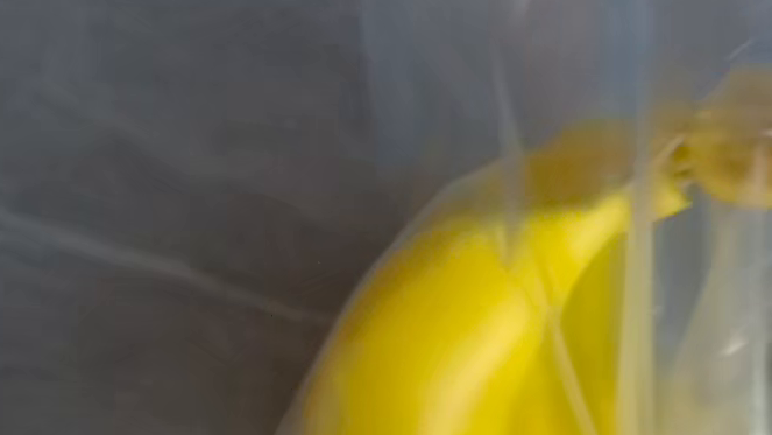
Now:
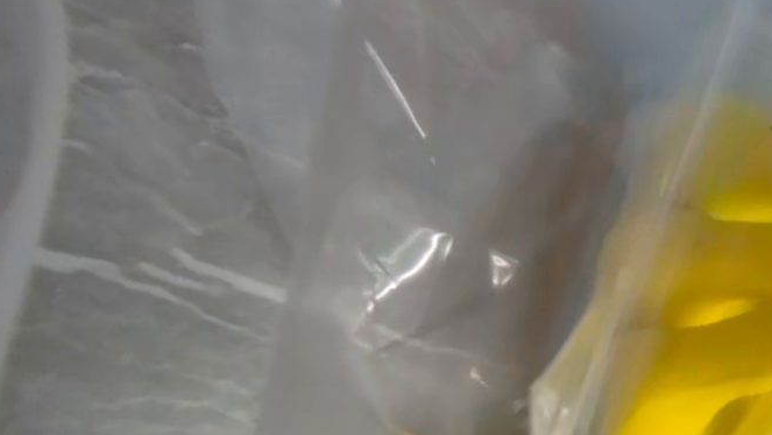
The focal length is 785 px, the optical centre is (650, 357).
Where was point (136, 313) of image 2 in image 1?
out of view
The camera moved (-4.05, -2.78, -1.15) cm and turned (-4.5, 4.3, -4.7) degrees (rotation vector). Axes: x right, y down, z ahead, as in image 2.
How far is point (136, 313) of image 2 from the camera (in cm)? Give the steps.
Match in image 1: out of view, so can't triangulate
Depth by eye ≈ 13.4 cm
